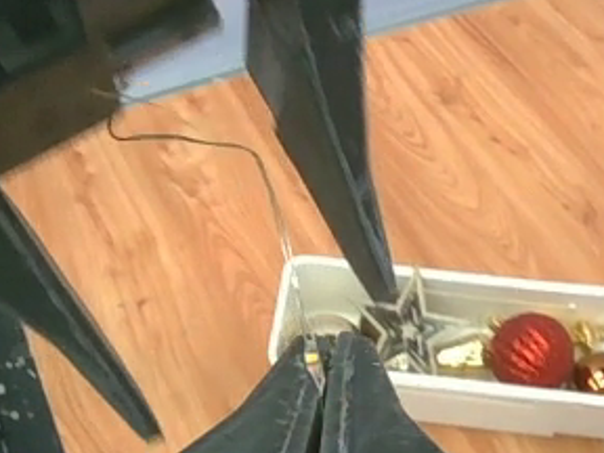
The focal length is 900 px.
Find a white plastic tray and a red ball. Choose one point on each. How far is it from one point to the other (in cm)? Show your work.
White plastic tray: at (456, 401), depth ≈ 61.3 cm
Red ball: at (531, 342), depth ≈ 60.4 cm
Offset across the image ≈ 6.4 cm
Depth offset = 61.3 - 60.4 = 0.9 cm
Straight-line distance = √(offset across the image² + depth offset²) = √(6.4² + 0.9²) = 6.5 cm
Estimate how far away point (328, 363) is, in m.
0.128
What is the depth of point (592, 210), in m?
0.780
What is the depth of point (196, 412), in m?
0.642
